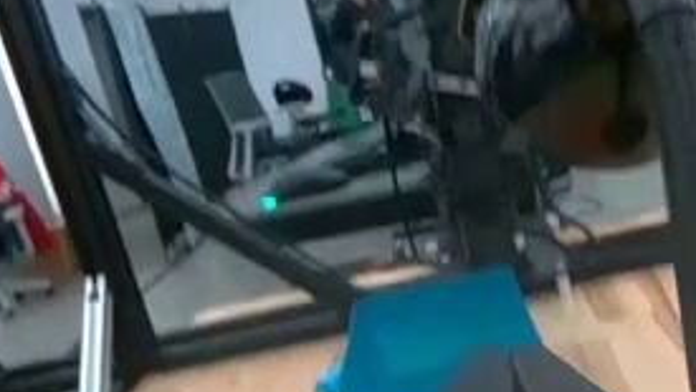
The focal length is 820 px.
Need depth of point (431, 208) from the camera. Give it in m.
Roughly 1.089m
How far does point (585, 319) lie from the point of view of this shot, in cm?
Roughly 65.8cm
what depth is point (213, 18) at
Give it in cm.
Roughly 552.1cm
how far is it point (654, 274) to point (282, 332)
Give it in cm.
Roughly 35.2cm
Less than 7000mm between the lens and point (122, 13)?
Yes
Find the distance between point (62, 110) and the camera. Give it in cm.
Roughly 76.4cm
